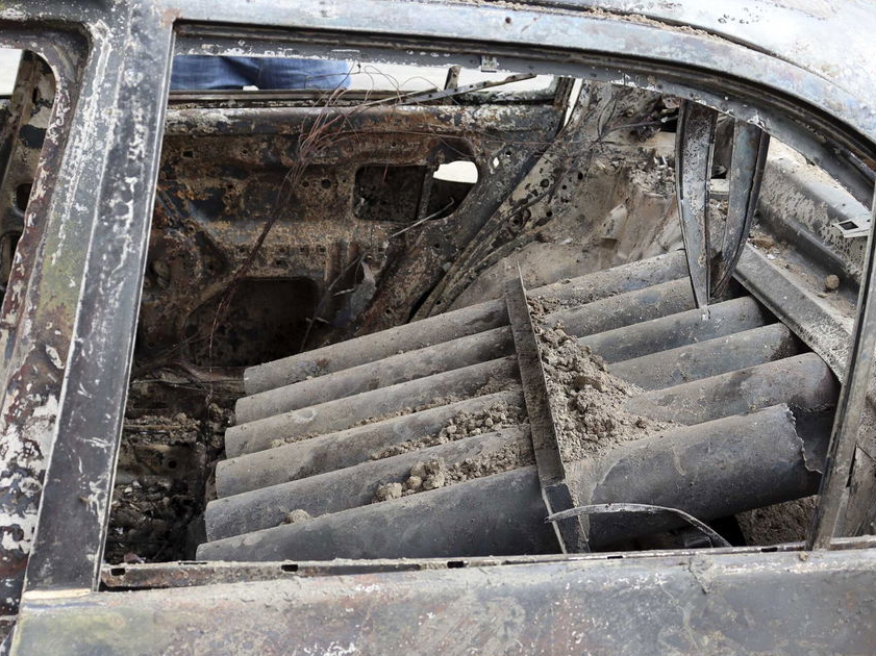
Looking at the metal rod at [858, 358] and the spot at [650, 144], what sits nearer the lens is the metal rod at [858, 358].
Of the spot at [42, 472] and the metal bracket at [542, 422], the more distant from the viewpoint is the metal bracket at [542, 422].
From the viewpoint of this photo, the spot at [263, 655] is 1.38 meters away.
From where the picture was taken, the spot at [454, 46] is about 1.44 meters away.
